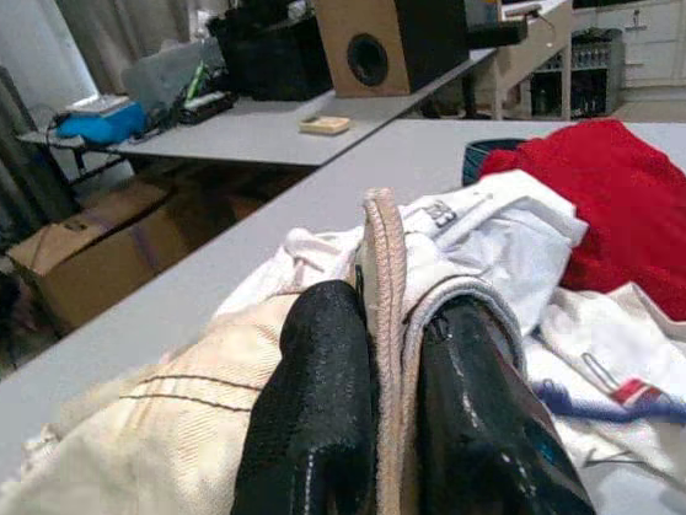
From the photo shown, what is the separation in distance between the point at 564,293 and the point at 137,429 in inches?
14.05

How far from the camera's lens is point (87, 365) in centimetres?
54.1

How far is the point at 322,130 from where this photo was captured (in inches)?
39.14

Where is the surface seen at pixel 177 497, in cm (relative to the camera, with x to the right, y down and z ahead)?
(-3.4, 5.0, 10.2)

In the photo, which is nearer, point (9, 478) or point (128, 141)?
point (9, 478)

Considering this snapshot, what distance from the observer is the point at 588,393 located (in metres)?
0.34

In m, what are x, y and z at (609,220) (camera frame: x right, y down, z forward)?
(0.215, -0.030, 0.406)

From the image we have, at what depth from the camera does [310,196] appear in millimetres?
775

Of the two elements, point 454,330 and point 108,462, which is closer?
point 454,330

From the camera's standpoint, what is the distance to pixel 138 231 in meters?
1.27

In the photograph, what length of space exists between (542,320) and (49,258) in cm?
117.1

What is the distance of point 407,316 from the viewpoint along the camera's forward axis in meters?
0.07

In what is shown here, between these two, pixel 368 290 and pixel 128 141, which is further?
pixel 128 141

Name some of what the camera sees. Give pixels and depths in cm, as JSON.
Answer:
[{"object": "small tag", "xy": [437, 213], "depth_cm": 41.1}, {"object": "brown speaker", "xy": [389, 25], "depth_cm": 102.2}]

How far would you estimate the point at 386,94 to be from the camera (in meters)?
1.11

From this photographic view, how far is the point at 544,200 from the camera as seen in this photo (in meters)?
0.40

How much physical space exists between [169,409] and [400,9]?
1.04 metres

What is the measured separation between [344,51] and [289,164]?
37.9 cm
